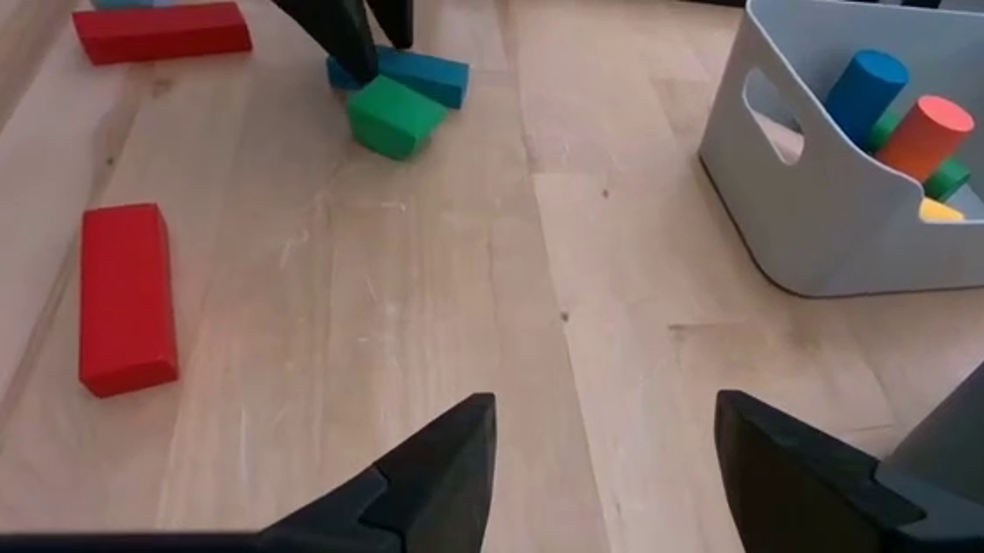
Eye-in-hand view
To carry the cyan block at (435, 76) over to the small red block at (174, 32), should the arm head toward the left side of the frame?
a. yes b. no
a. yes

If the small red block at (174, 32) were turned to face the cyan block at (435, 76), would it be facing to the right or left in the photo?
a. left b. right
b. right

